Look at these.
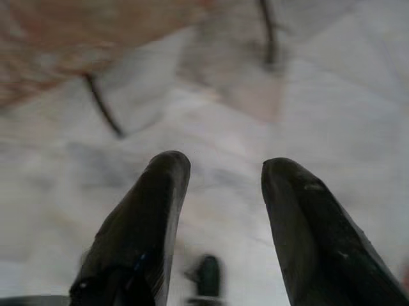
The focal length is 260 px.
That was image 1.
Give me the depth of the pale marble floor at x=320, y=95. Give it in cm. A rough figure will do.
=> ~76 cm.
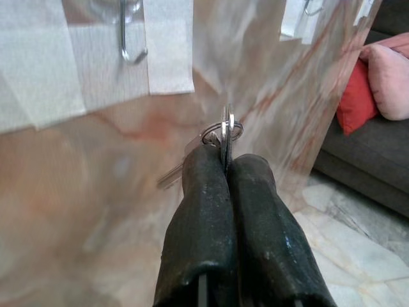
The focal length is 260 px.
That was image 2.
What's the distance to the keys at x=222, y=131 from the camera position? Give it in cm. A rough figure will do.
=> ~9 cm.
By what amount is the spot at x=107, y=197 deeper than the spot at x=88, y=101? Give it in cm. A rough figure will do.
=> ~3 cm.
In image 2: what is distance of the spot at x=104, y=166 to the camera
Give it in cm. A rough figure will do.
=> ~14 cm.
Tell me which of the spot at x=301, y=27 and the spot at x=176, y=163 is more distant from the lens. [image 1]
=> The spot at x=301, y=27.
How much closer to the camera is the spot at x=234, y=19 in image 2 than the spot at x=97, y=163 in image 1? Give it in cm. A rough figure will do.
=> 57 cm.
